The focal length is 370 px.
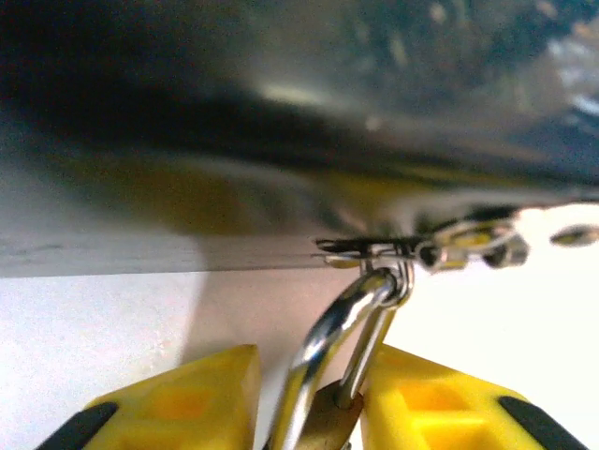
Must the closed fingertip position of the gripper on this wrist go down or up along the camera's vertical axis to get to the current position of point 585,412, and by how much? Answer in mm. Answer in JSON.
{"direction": "down", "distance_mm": 50}

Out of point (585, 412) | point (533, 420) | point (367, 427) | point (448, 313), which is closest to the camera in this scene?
point (533, 420)

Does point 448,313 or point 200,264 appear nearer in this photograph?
point 200,264

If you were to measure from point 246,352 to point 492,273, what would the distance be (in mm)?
116

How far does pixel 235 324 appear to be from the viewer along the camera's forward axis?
9.8cm

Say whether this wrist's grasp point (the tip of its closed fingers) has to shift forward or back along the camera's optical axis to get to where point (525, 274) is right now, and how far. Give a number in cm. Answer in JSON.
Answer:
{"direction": "forward", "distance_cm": 7.1}

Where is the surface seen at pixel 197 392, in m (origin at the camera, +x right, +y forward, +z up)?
(-0.020, 0.070, -0.032)

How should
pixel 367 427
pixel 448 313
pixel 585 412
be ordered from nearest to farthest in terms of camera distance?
1. pixel 367 427
2. pixel 448 313
3. pixel 585 412

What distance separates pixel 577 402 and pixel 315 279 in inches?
5.75

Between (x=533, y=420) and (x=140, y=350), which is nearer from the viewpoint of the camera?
(x=533, y=420)

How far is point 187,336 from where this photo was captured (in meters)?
0.092

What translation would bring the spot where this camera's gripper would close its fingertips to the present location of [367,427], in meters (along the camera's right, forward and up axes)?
(0.013, -0.016, -0.008)

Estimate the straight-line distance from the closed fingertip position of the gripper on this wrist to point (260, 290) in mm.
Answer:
23

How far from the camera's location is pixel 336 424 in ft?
0.249

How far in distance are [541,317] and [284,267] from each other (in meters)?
0.132

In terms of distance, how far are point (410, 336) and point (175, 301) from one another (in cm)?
7.9

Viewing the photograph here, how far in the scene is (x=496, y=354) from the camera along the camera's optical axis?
0.475 feet

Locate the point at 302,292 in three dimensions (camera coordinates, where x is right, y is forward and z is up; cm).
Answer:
(0.1, 10.9, -2.0)

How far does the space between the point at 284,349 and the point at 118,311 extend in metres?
0.045

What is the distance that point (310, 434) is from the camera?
0.073 metres

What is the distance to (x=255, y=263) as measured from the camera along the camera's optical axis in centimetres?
9.0

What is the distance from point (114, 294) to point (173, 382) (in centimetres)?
2.8

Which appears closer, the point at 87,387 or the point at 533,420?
the point at 533,420

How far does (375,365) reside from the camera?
77 millimetres

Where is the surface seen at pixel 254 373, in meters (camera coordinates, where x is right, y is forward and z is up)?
(-0.011, 0.084, -0.034)

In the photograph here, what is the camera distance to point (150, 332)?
0.288 ft

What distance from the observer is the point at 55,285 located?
0.264 ft
